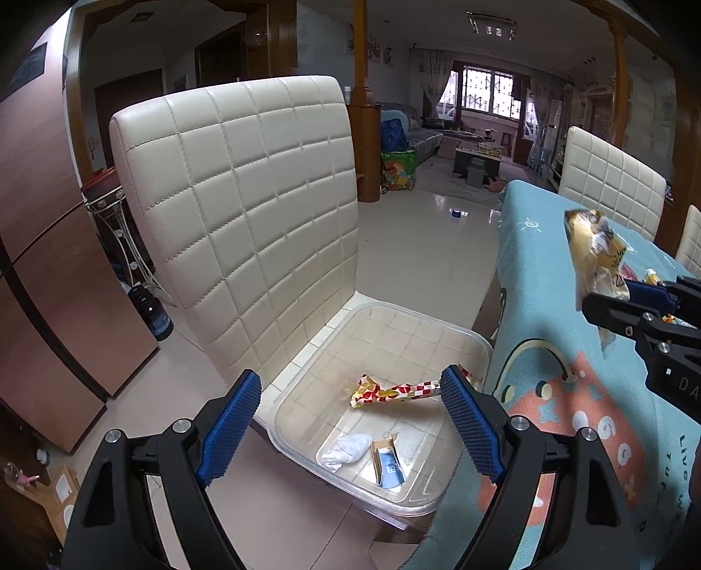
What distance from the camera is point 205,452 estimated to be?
0.201ft

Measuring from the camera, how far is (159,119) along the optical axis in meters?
0.174

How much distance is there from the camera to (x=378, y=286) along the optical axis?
54.24 inches

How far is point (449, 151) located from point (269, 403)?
4450mm

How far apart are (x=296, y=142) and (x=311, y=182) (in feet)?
0.234

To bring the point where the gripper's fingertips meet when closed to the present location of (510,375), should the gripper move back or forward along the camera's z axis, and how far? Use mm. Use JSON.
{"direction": "forward", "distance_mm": 36}

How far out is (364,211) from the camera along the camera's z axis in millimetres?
2051

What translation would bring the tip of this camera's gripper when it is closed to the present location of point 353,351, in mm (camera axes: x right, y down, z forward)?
(5, 53, 305)

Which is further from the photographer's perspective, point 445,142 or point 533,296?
point 445,142

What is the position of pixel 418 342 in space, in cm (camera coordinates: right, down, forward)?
(10.6, 7.0, 41.2)

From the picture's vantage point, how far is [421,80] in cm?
398.6

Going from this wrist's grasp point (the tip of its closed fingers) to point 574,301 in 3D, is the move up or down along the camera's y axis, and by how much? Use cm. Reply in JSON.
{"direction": "up", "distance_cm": 3.1}

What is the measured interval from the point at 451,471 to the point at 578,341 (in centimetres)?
27.9

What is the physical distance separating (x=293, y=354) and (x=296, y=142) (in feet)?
1.263

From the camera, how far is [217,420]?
7.4 centimetres

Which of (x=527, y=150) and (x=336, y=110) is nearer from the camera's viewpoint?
(x=336, y=110)

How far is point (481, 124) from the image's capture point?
414.8 cm

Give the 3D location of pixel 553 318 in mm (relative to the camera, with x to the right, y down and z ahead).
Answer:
(172, 18, 182)

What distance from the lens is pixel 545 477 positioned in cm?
9.4

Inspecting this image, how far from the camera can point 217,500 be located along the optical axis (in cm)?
59.3

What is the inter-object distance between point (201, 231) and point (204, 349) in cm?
16.3

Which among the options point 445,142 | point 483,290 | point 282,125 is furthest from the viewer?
point 445,142

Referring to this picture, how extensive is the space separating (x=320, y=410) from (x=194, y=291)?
0.270 metres

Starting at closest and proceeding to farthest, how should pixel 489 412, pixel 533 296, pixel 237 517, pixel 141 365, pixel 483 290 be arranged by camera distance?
pixel 489 412, pixel 533 296, pixel 237 517, pixel 141 365, pixel 483 290

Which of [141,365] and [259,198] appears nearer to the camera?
[259,198]

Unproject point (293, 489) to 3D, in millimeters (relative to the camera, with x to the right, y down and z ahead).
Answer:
(-176, 583, 656)

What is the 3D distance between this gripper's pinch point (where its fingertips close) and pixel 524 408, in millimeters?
115
